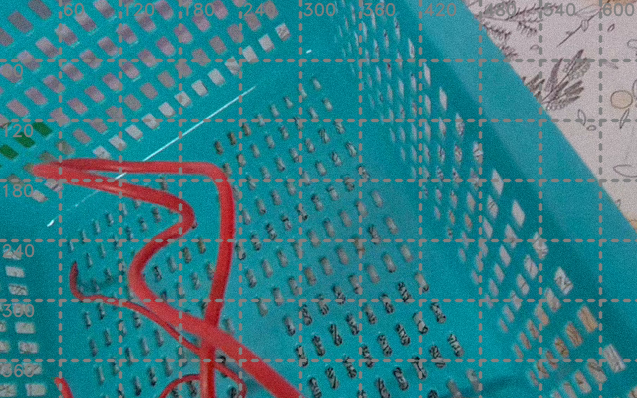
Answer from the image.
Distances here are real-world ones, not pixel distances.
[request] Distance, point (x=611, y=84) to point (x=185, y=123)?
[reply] approximately 0.218 m
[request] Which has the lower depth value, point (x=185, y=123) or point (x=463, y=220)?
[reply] point (x=463, y=220)
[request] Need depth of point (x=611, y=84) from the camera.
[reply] approximately 0.229 m
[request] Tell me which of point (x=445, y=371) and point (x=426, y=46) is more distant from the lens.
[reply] point (x=445, y=371)
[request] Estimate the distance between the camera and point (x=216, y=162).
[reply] approximately 0.292 m
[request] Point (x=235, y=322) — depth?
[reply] approximately 0.252 m
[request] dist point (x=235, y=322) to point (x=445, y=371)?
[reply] approximately 0.103 m
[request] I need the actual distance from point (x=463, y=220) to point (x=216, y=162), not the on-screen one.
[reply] approximately 0.152 m
